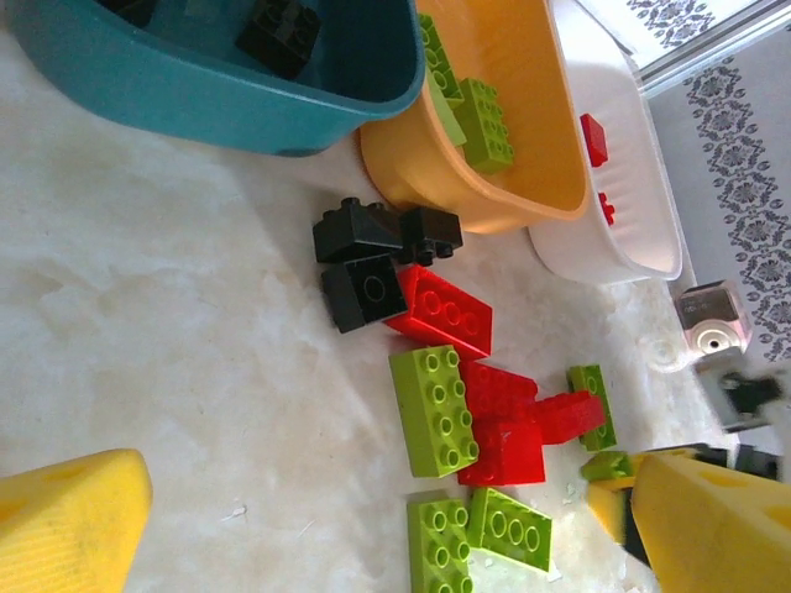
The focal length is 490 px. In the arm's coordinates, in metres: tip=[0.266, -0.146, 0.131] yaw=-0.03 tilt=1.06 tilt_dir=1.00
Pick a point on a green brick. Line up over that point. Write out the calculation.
Green brick: pixel (429, 386)
Going straight down, the gripper lands at: (171, 485)
Error right in the image ≈ 0.113 m
Error up in the image ≈ 0.050 m
Image right, in the arm's axes = (cos(yaw), sin(yaw)) = (cos(-0.03), sin(-0.03)) = (1.000, -0.030)
Image up, in the arm's axes = (-sin(yaw), cos(yaw)) = (0.030, 1.000)
Move = error right * image right + error up * image up = 0.113 * (1.000, -0.030) + 0.050 * (0.030, 1.000) = (0.115, 0.047) m
Goal = tip + move = (0.266, -0.146) + (0.115, 0.047) = (0.381, -0.099) m
Length of the move = sqrt(0.115^2 + 0.047^2) = 0.124 m
Lined up before the move (within 0.02 m)? 0.124 >= 0.02, so no
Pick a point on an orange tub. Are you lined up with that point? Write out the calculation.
Orange tub: pixel (501, 42)
Going straight down, the gripper lands at: (171, 485)
Error right in the image ≈ 0.184 m
Error up in the image ≈ 0.334 m
Image right, in the arm's axes = (cos(yaw), sin(yaw)) = (cos(-0.03), sin(-0.03)) = (1.000, -0.030)
Image up, in the arm's axes = (-sin(yaw), cos(yaw)) = (0.030, 1.000)
Move = error right * image right + error up * image up = 0.184 * (1.000, -0.030) + 0.334 * (0.030, 1.000) = (0.194, 0.328) m
Goal = tip + move = (0.266, -0.146) + (0.194, 0.328) = (0.460, 0.182) m
Length of the move = sqrt(0.194^2 + 0.328^2) = 0.381 m
Lined up (within 0.02 m)? 0.381 >= 0.02, so no
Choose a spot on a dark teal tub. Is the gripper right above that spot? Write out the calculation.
Dark teal tub: pixel (174, 77)
Going straight down, the gripper lands at: (171, 485)
Error right in the image ≈ -0.041 m
Error up in the image ≈ 0.123 m
Image right, in the arm's axes = (cos(yaw), sin(yaw)) = (cos(-0.03), sin(-0.03)) = (1.000, -0.030)
Image up, in the arm's axes = (-sin(yaw), cos(yaw)) = (0.030, 1.000)
Move = error right * image right + error up * image up = -0.041 * (1.000, -0.030) + 0.123 * (0.030, 1.000) = (-0.037, 0.124) m
Goal = tip + move = (0.266, -0.146) + (-0.037, 0.124) = (0.229, -0.022) m
Length of the move = sqrt((-0.037)^2 + 0.124^2) = 0.129 m
Lined up (within 0.02 m)? 0.129 >= 0.02, so no
